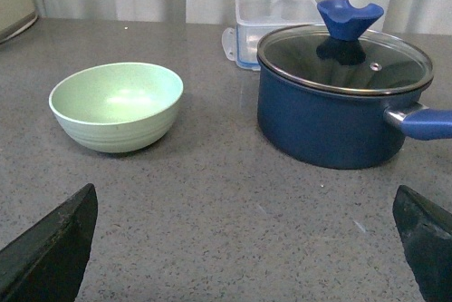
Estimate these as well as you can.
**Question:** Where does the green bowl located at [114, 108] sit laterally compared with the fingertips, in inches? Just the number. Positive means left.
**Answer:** 4.6

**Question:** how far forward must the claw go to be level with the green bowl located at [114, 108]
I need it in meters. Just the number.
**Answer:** 0.286

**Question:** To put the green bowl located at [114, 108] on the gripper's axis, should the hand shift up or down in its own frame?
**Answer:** down

